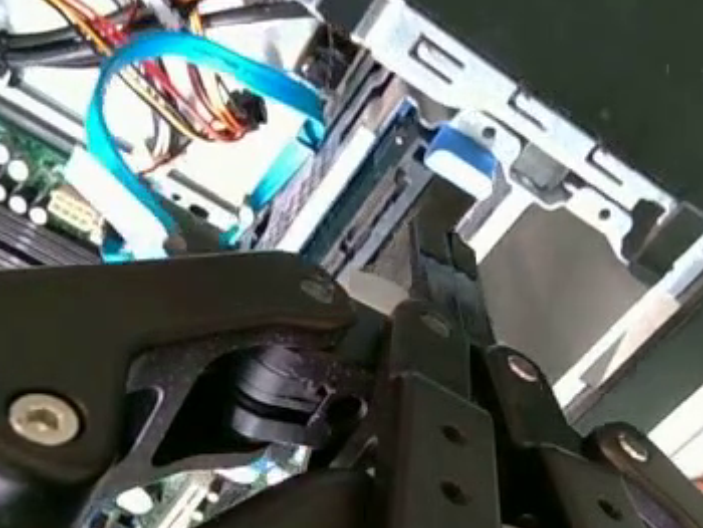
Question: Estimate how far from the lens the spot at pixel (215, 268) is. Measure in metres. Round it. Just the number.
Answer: 0.11

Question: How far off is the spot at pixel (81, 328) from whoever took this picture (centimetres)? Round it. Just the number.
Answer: 9

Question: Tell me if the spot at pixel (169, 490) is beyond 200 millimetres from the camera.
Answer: yes

